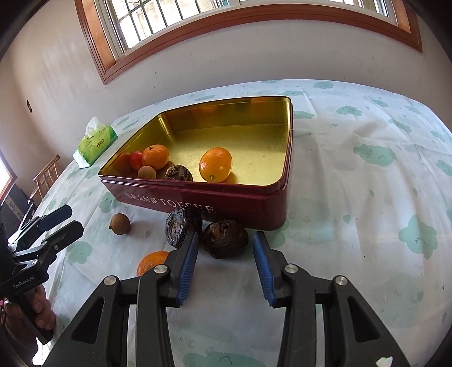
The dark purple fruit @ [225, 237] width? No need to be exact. 34mm
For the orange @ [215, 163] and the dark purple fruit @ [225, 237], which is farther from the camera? the orange
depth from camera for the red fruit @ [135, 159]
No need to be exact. 243mm
